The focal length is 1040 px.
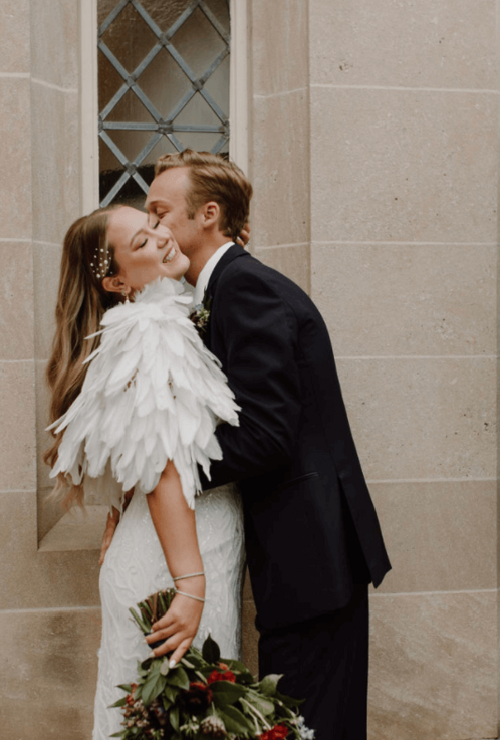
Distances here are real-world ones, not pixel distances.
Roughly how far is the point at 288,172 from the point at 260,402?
4.20 ft

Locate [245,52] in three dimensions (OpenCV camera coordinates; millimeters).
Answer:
(-17, -1169, 3908)

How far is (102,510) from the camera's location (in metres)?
3.76

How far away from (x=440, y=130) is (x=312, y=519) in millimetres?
1577

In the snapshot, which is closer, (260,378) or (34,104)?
(260,378)

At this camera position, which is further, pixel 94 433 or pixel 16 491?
pixel 16 491

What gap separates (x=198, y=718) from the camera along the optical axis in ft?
8.55

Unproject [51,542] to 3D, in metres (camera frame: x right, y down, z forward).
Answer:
(-0.68, 0.59, 3.51)

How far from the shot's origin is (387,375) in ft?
11.9

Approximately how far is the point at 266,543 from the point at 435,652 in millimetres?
1103

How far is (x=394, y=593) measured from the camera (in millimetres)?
3607

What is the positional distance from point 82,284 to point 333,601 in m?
1.13

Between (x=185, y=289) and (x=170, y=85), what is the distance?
3.47ft

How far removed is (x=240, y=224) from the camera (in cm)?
306

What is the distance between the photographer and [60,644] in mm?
3417

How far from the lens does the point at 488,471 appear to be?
3672 mm

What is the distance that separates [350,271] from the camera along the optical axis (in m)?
3.60

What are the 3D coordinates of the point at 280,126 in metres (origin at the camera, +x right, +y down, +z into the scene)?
(0.11, -0.87, 3.76)

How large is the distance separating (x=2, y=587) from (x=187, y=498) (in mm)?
1055

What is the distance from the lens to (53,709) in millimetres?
3410

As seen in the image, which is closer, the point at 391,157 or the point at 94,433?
the point at 94,433
